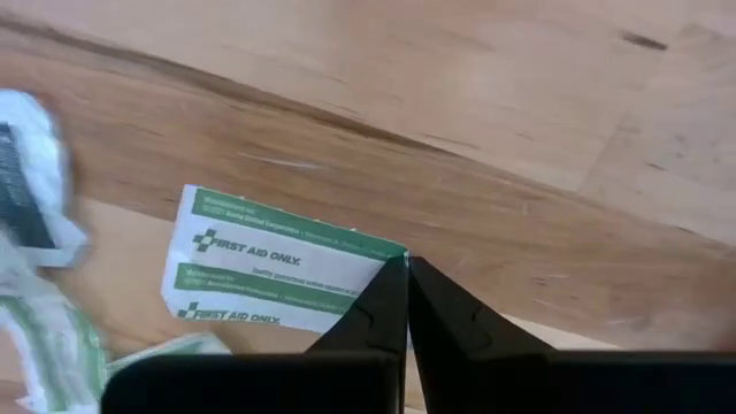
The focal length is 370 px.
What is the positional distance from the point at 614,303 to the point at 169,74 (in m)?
0.140

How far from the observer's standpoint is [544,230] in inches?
4.09

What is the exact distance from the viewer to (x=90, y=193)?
10.1 cm

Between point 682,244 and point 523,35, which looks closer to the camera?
point 523,35

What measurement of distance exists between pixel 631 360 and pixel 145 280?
0.406ft

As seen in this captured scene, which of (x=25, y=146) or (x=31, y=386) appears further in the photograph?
(x=31, y=386)

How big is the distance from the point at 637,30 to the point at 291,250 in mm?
100

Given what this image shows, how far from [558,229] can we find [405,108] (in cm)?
5.5

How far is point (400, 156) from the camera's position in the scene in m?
0.095

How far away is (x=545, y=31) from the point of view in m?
0.081

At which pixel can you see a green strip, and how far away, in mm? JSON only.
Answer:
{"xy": [276, 276], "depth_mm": 112}

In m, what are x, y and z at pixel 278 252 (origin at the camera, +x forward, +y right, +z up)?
(0.108, -0.028, -0.013)

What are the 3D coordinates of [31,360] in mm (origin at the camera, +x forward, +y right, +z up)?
(127, -118, -53)

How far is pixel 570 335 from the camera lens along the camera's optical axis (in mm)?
121

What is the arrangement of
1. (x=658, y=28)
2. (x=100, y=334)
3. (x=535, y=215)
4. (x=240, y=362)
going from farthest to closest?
1. (x=100, y=334)
2. (x=535, y=215)
3. (x=658, y=28)
4. (x=240, y=362)

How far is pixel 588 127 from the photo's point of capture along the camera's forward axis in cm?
9.0

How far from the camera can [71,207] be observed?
0.103 m

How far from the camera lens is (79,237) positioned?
0.105m
